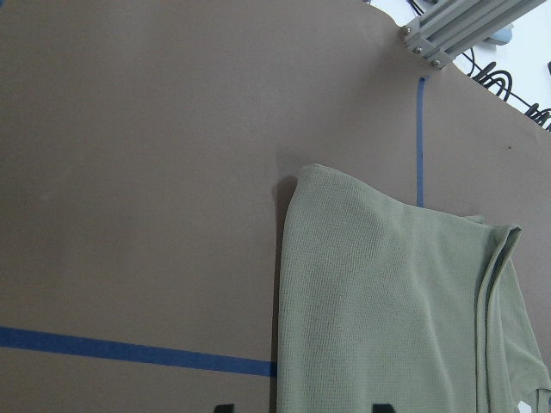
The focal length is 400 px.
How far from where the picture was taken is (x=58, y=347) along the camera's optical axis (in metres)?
0.225

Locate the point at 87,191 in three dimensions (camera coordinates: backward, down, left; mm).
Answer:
(-255, -11, 120)

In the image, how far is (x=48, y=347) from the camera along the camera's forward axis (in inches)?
8.79

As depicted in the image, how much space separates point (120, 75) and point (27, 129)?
0.075 metres

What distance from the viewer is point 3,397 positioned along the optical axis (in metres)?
0.207

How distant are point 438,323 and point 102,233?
31.7 cm

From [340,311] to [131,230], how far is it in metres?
0.179

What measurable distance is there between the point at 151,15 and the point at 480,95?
0.451 m

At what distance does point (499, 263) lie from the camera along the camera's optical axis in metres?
0.466

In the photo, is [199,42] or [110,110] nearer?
[110,110]

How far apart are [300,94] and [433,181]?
0.612 ft

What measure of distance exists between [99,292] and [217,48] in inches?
8.52

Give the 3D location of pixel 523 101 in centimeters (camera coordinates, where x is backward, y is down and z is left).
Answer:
(-75.0, -20.1, -46.6)

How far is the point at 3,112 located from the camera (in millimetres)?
241

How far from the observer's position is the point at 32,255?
9.05 inches

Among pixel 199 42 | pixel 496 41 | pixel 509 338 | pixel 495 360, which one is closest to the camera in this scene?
pixel 199 42

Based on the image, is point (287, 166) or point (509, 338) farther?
point (509, 338)

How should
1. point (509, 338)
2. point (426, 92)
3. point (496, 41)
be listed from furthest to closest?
point (496, 41), point (426, 92), point (509, 338)

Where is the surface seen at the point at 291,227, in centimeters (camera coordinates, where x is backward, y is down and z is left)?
(-33.0, 1.5, -1.3)

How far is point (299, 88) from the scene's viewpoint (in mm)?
376

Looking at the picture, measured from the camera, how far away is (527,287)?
489mm

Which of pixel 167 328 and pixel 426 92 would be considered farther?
pixel 426 92

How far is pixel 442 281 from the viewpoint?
0.411 metres
